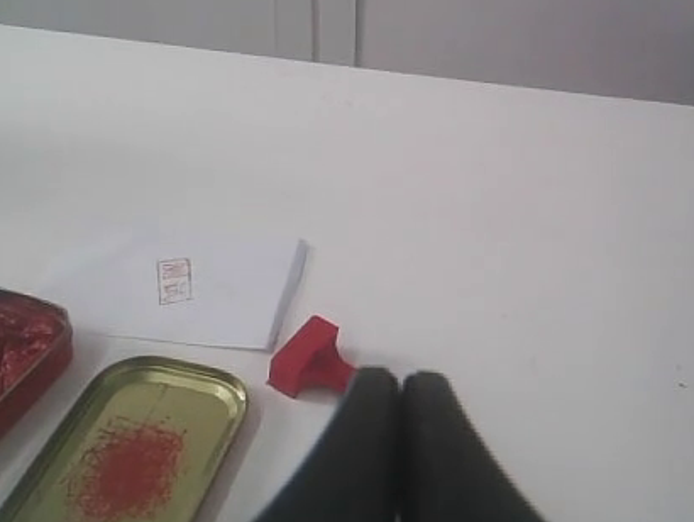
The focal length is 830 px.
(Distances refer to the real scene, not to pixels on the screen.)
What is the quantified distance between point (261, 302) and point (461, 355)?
0.125 m

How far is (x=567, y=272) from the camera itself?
0.537m

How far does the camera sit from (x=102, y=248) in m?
0.555

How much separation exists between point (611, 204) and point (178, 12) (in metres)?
0.677

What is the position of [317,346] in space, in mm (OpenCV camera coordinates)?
(-16, 46, 457)

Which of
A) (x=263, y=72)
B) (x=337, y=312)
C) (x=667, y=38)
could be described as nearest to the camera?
(x=337, y=312)

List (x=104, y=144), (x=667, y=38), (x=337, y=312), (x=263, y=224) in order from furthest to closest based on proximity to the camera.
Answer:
1. (x=667, y=38)
2. (x=104, y=144)
3. (x=263, y=224)
4. (x=337, y=312)

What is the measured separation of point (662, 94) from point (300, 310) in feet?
2.160

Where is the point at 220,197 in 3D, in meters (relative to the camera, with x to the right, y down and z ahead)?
(-0.090, -0.046, 0.601)

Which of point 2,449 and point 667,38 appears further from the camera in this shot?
point 667,38

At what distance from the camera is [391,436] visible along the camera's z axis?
95mm

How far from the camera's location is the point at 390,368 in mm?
474

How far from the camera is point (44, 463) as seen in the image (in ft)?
1.388

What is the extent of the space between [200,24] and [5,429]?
0.737 m

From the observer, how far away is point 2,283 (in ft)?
1.738

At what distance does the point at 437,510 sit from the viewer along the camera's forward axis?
80 mm

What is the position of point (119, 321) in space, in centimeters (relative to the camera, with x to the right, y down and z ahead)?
(-13.3, 3.5, 50.3)

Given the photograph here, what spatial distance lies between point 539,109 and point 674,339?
0.278 m

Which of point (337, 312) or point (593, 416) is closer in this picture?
point (593, 416)

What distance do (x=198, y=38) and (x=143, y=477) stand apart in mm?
772

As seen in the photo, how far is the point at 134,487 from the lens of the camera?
41.5 centimetres

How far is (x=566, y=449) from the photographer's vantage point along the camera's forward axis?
0.430 metres
